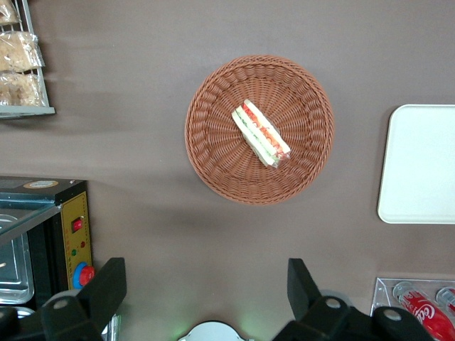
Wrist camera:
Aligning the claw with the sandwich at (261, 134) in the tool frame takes 7.2 cm right and 6.7 cm up.
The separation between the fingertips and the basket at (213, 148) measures 44.5 cm.
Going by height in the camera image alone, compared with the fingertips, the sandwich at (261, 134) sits higher.
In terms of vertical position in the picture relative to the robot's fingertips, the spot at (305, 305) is further down.
